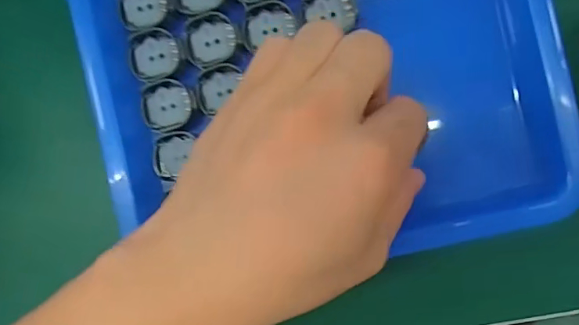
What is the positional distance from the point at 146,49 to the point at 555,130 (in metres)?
0.202

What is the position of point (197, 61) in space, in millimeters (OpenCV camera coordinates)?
(-46, -51, 254)

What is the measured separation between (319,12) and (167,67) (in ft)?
0.269

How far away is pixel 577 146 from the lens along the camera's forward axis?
0.707 ft

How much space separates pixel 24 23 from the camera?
33.3 centimetres

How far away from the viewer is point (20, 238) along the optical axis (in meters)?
0.338

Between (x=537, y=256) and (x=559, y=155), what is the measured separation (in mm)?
62

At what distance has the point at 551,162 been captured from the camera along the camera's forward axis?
22.1 centimetres

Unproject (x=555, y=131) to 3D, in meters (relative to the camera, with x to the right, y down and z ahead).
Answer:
(0.123, -0.014, 0.219)

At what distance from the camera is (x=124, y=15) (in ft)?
0.845

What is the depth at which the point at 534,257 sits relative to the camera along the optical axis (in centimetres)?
25.0

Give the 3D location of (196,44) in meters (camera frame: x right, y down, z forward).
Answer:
(-0.046, -0.059, 0.254)

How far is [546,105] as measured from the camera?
221 mm

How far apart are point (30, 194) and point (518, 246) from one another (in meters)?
0.308

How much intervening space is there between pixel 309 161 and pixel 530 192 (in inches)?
5.09

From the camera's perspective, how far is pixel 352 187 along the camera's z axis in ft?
0.520

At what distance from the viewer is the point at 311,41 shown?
189 mm

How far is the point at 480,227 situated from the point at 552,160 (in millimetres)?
45
